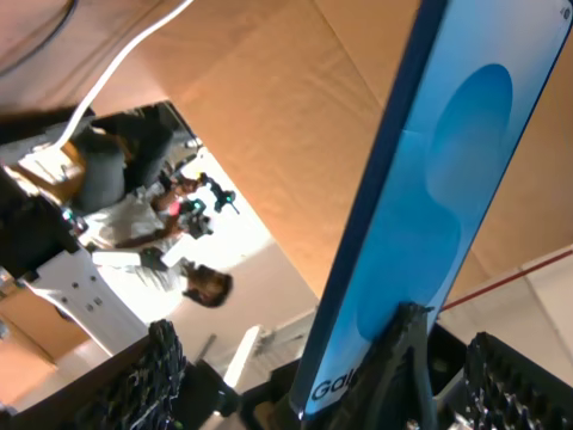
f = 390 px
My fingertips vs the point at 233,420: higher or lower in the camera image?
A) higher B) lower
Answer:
A) higher
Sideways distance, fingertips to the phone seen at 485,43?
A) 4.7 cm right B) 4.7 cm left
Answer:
A) 4.7 cm right
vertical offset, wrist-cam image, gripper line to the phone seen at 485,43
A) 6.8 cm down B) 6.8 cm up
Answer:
B) 6.8 cm up
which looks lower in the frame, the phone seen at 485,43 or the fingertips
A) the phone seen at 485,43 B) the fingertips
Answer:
B) the fingertips
